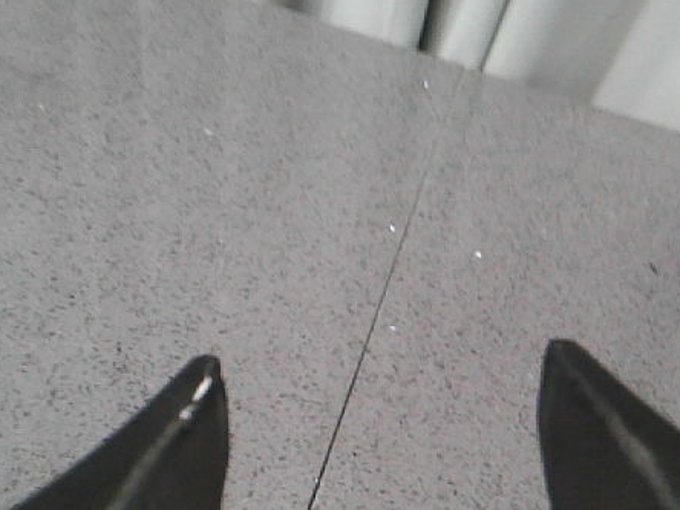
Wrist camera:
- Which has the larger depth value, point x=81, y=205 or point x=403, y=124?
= point x=403, y=124
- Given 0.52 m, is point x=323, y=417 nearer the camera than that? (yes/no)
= Yes.
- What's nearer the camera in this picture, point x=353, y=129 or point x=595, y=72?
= point x=353, y=129
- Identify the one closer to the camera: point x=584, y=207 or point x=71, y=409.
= point x=71, y=409
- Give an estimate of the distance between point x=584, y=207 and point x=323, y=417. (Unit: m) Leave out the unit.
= 0.270
